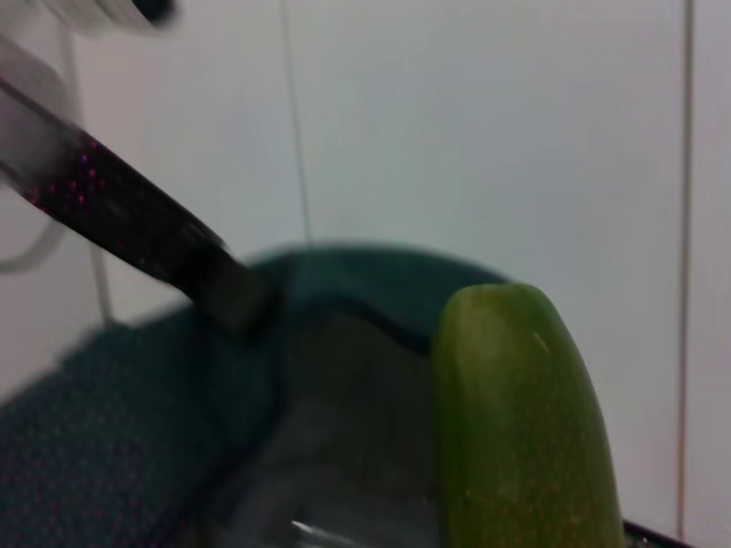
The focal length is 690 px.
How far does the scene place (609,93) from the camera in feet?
1.185

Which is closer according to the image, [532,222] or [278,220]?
[532,222]

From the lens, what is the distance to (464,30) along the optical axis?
0.430 metres

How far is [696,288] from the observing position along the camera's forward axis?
34.9 centimetres

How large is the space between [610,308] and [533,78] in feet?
0.453

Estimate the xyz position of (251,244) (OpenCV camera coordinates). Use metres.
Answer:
(-0.128, -0.033, 0.729)

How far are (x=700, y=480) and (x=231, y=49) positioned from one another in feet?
1.797

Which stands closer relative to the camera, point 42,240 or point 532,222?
point 532,222

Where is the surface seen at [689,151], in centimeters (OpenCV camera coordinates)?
(15.2, -6.0, 33.5)

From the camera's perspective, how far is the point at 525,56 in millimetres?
397

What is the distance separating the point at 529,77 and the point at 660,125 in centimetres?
8.6

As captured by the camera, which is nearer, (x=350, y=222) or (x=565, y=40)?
(x=565, y=40)

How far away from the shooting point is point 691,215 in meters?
0.341

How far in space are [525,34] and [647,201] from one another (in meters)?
0.118

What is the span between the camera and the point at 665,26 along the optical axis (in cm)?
33.1

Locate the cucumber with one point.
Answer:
(521,422)

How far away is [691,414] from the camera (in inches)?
14.52

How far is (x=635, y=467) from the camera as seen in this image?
40.7 centimetres
